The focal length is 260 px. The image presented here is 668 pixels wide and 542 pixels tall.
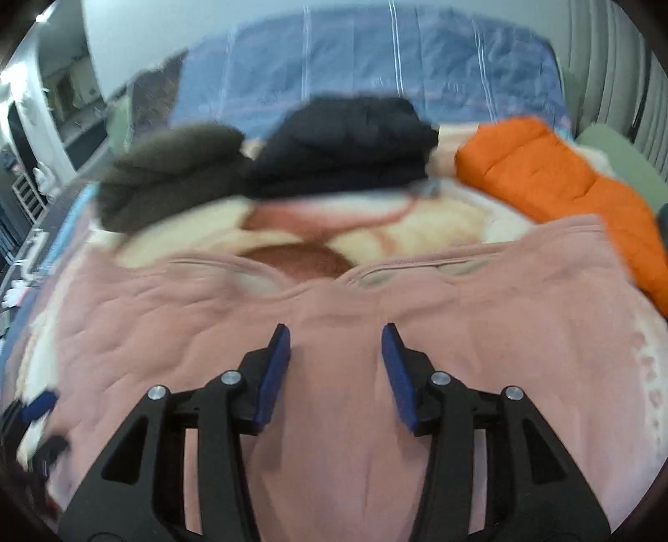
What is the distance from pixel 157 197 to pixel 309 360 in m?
0.341

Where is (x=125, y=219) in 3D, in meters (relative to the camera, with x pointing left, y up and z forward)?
(0.305, 0.062, 0.279)

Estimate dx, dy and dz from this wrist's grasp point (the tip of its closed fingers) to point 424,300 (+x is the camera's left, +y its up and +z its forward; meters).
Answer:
(-0.048, 0.016, 0.002)

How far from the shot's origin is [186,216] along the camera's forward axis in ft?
0.997

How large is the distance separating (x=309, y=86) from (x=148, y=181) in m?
0.666

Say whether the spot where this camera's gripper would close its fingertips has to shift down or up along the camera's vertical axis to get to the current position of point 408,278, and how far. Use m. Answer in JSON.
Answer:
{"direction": "up", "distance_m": 0.027}

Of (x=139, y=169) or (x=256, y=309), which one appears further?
(x=139, y=169)

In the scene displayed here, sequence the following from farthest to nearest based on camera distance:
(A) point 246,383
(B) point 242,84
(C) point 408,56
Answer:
1. (B) point 242,84
2. (C) point 408,56
3. (A) point 246,383

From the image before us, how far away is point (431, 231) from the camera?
22.9 centimetres

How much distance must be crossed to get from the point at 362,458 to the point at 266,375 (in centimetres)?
4.7

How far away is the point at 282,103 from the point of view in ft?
2.425

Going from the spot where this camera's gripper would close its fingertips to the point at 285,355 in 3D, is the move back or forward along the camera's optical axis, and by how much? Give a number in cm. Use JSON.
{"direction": "back", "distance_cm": 2.6}

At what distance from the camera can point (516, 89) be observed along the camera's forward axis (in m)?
0.573

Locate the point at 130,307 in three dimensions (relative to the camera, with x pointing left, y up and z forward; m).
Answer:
(0.139, -0.031, 0.133)

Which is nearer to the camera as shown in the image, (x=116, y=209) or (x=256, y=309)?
(x=256, y=309)

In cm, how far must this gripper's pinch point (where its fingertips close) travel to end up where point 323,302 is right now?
1.8

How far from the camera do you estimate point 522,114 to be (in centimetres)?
59.1

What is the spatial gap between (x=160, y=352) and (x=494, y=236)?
0.284 meters

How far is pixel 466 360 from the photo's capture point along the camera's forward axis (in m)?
0.098

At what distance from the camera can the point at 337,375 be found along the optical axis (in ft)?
0.332

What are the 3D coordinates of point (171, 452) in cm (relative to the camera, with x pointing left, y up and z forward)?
(4.7, -5.6, 4.7)

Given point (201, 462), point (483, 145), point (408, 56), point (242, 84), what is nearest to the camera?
point (201, 462)

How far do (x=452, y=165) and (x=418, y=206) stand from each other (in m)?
0.160

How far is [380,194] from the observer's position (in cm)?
27.6

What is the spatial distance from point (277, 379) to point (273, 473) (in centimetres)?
3.9

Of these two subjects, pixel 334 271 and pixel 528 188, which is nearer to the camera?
pixel 334 271

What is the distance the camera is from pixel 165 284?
0.501 ft
